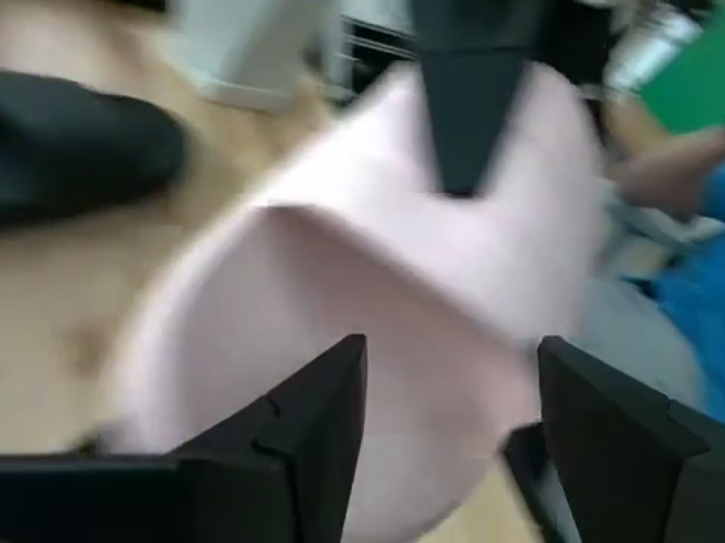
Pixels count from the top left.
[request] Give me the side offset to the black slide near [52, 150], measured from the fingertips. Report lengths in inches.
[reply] left: 8.9
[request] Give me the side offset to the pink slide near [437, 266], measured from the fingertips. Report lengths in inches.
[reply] left: 0.2
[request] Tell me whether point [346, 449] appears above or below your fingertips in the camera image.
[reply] below
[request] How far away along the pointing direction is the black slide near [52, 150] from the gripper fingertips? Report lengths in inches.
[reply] 7.8
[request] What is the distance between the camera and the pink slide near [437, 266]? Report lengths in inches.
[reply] 4.2
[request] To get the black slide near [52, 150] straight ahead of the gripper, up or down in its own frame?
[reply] up
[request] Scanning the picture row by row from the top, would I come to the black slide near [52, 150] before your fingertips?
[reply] yes
